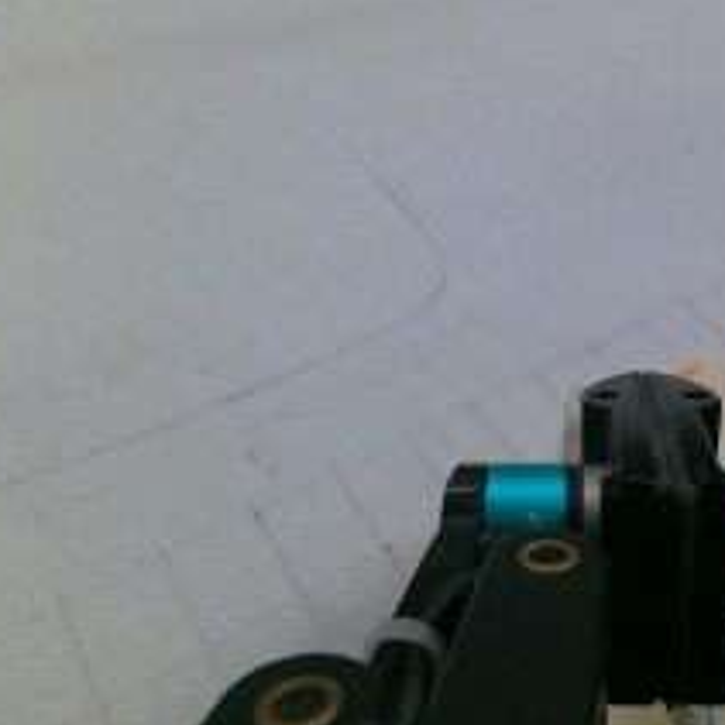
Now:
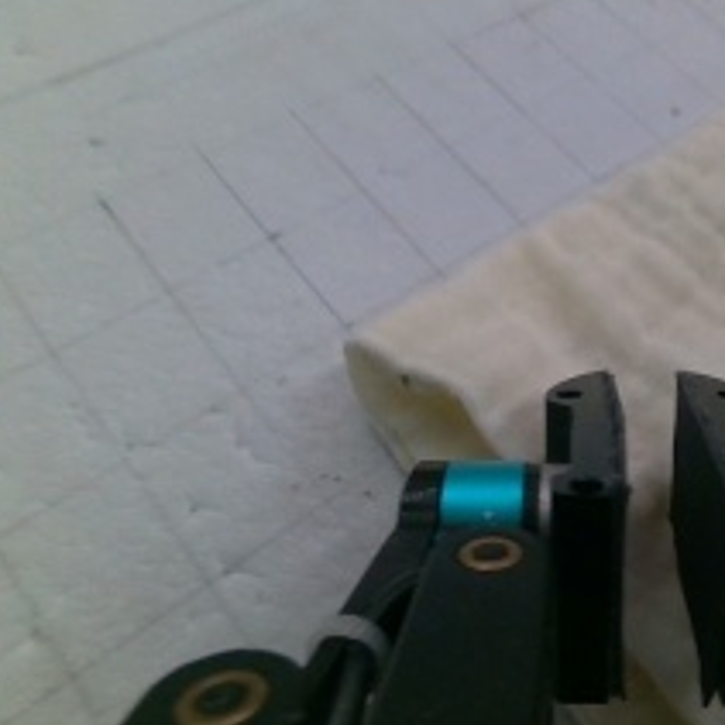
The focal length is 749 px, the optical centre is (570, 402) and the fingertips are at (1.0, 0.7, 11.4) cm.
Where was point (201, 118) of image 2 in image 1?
[335, 436]
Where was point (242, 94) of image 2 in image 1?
[368, 415]
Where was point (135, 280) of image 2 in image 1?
[277, 583]
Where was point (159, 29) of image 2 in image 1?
[308, 355]
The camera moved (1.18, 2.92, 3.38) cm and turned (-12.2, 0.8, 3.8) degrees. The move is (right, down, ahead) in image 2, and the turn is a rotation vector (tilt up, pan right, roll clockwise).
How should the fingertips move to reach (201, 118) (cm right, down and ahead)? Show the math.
Same point in image 1: (335, 436)
Lens distortion: small
Without the rotation = (335, 436) rotated by (12.2, -0.8, -3.8) degrees = (318, 291)
Shift in y = 291 − 118 = 173 px
Pixels from centre = 291 − 402 = -111 px
Depth = (focal length × move down − pixels from centre × move ahead) ÷ shift = (749 × 2.92 − (-111) × 3.38) ÷ 173 = (2187.08 − (-375.18)) ÷ 173 = 2562.26 ÷ 173 = 14.8 cm
Right of the camera = (x − centre x) × depth ÷ focal length = (201 − 570) × 14.8 ÷ 749 = -7.3 cm
Down from the camera = (y − centre y) × depth ÷ focal length = (118 − 402) × 14.8 ÷ 749 = -5.6 cm
From the fingertips = (right, down, depth) − fingertips = (-7.3, -5.6, 14.8) − (1.0, 0.7, 11.4) = (-8.3, -6.3, 3.4) cm
If I closed now, would that point be between the fingertips? no
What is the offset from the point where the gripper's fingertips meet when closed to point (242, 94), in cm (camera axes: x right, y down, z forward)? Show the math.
Same point in image 1: (368, 415)
Lens distortion: small
Without the rotation = (368, 415) rotated by (12.2, -0.8, -3.8) degrees = (349, 268)
Shift in y = 268 − 94 = 174 px
Pixels from centre = 268 − 402 = -134 px
Depth = (focal length × move down − pixels from centre × move ahead) ÷ shift = (749 × 2.92 − (-134) × 3.38) ÷ 174 = (2187.08 − (-452.92)) ÷ 174 = 2640 ÷ 174 = 15.2 cm
Right of the camera = (x − centre x) × depth ÷ focal length = (242 − 570) × 15.2 ÷ 749 = -6.7 cm
Down from the camera = (y − centre y) × depth ÷ focal length = (94 − 402) × 15.2 ÷ 749 = -6.3 cm
From the fingertips = (right, down, depth) − fingertips = (-6.7, -6.3, 15.2) − (1.0, 0.7, 11.4) = (-7.7, -7.0, 3.8) cm
If I closed now, would that point be between the fingertips? no
